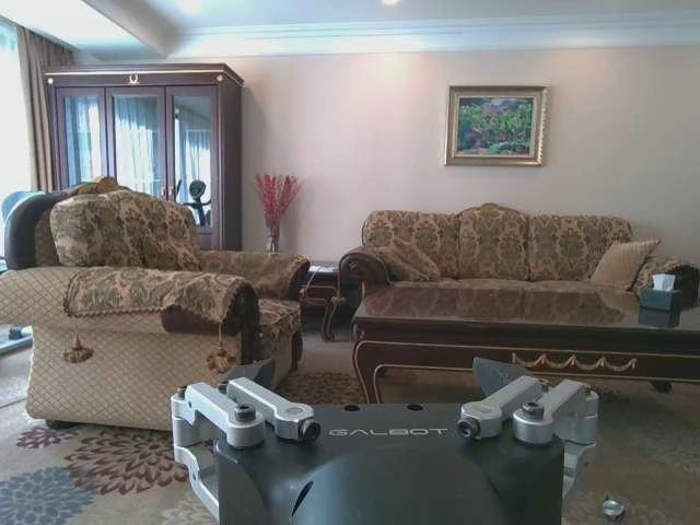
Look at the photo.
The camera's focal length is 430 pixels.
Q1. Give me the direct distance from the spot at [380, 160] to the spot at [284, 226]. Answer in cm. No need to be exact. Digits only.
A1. 102

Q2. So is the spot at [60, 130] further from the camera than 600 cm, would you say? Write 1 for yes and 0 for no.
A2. 0

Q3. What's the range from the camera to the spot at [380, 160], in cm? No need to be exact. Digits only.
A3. 368

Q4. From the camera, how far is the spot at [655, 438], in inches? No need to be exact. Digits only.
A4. 70

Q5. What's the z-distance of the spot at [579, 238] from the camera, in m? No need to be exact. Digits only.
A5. 3.24

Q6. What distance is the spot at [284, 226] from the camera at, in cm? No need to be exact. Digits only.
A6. 384

